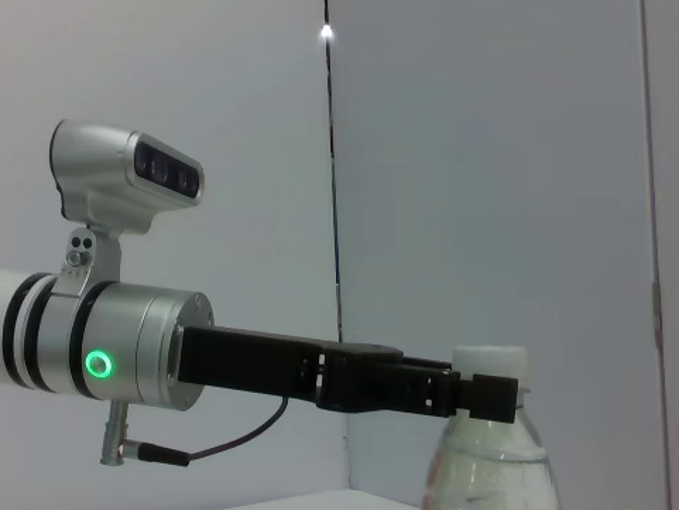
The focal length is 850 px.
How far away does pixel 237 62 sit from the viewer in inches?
35.89

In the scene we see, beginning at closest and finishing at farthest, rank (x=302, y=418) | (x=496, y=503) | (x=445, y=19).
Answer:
1. (x=496, y=503)
2. (x=445, y=19)
3. (x=302, y=418)

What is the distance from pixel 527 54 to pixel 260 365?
45.4 cm

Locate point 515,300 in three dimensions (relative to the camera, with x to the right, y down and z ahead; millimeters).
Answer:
(150, 39, 734)

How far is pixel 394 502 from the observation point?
0.871m

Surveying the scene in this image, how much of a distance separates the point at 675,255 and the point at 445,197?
0.803 feet

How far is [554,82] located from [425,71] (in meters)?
0.162

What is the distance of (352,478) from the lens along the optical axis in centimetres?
93.2

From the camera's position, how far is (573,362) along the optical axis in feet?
2.243

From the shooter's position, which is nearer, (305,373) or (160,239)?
(305,373)

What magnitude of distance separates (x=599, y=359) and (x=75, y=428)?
481 millimetres

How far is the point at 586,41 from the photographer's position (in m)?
0.676

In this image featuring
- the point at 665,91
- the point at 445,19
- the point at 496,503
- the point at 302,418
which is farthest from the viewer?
the point at 302,418

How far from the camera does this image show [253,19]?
3.032 ft

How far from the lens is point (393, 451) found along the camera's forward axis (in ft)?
2.864

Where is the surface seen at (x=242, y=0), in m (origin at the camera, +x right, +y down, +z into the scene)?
(-0.104, -0.270, 0.919)

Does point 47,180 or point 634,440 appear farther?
point 47,180

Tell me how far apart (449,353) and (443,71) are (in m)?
0.265

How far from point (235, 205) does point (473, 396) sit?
58.3 centimetres

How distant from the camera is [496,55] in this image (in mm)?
756

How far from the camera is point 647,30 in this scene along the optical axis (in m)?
0.632

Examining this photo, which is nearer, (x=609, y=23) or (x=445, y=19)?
(x=609, y=23)

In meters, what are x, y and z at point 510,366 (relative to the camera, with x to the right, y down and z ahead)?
(0.070, 0.046, 0.353)
